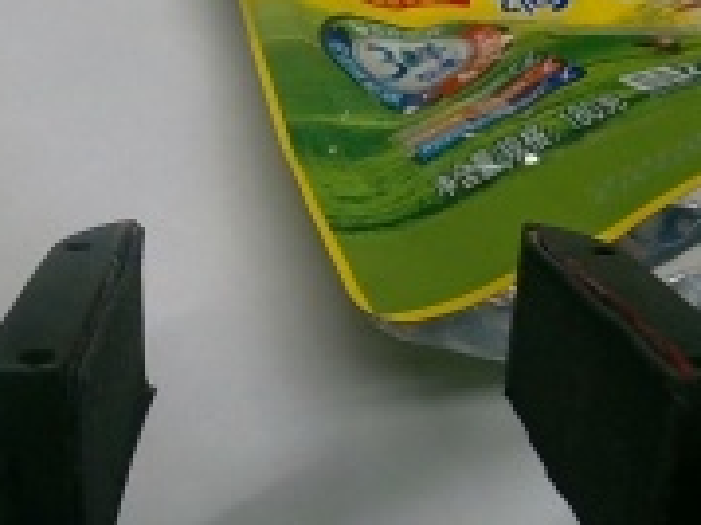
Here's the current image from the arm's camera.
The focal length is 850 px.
<question>distance from camera to the surface at (589, 295)?</question>
<answer>85 mm.</answer>
<question>in the picture how much farther away the surface at (346, 378) is than the surface at (99, 381)</question>
<answer>64 mm.</answer>
<question>What depth would a depth sensor at the camera report for the surface at (60, 52)?</question>
<answer>186 mm.</answer>
